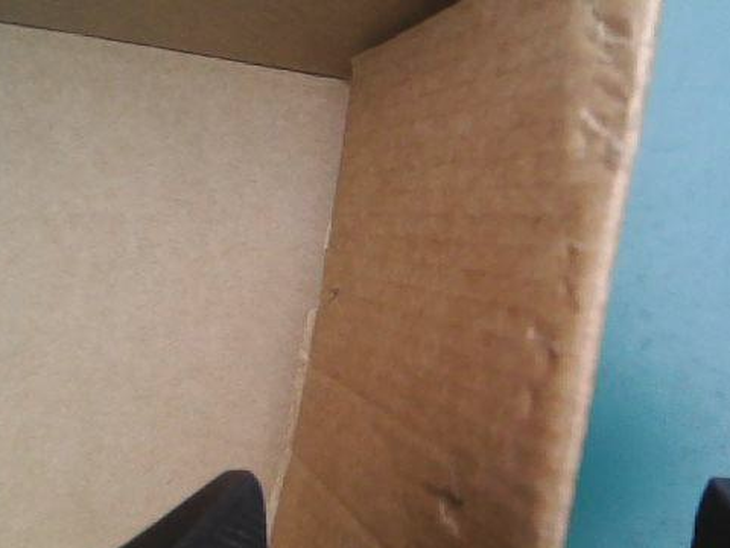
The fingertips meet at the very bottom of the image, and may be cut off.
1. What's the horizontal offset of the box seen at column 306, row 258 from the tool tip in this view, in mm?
left by 46 mm
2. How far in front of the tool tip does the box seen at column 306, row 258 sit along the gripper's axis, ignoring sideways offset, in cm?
9.4 cm
